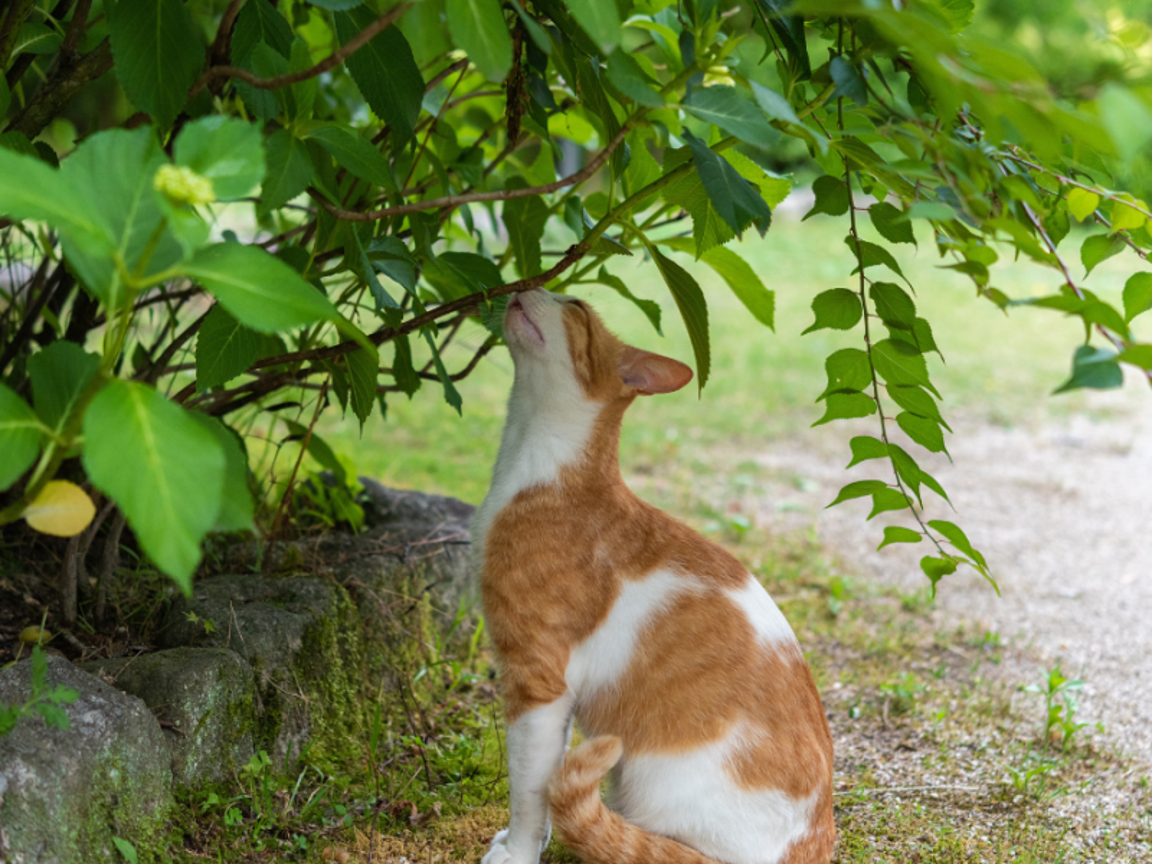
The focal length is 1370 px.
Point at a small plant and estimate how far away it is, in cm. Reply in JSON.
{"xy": [1059, 706], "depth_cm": 131.2}
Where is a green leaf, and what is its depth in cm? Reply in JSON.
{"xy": [156, 473], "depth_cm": 73.1}
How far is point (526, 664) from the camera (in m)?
1.096
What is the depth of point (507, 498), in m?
1.159
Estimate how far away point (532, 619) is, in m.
1.102
